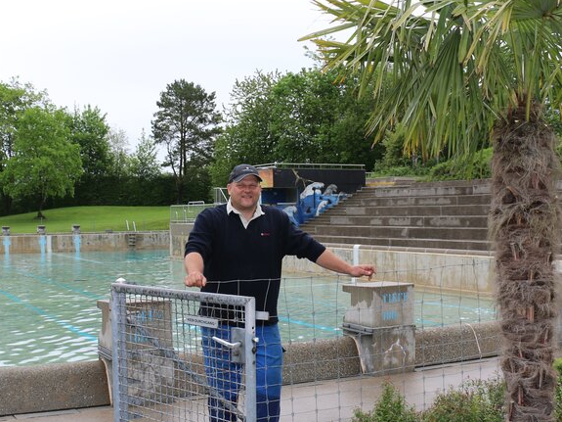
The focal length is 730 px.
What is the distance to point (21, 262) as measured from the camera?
116 feet

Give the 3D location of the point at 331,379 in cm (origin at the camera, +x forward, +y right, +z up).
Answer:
(732, 50, -168)

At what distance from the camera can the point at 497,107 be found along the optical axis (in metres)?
3.95

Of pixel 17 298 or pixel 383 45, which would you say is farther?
pixel 17 298

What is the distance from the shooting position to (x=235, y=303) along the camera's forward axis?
3619mm

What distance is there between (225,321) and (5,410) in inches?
120

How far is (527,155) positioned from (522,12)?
2.44ft

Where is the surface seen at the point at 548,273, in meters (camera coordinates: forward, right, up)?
(3.89, 1.40, -0.33)

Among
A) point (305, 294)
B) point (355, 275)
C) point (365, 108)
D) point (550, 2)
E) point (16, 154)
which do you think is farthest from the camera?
point (16, 154)

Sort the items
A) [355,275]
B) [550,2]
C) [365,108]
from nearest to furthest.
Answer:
[550,2] < [355,275] < [365,108]

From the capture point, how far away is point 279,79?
58904 millimetres

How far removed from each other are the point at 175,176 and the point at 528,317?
71.9 m

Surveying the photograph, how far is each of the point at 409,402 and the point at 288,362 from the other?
120 cm

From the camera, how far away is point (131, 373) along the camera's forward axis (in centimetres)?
434

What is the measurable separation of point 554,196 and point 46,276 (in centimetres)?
2528

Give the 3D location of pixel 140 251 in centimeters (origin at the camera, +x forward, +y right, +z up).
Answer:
(4606, -893, -254)

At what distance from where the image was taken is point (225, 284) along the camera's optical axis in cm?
455

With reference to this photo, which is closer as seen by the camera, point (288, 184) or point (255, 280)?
point (255, 280)

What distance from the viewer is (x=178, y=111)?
3096 inches

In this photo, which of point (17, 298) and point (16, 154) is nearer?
point (17, 298)

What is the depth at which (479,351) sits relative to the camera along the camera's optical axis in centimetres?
835

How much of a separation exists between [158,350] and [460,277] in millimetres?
16298

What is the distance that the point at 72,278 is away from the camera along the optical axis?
26006 mm
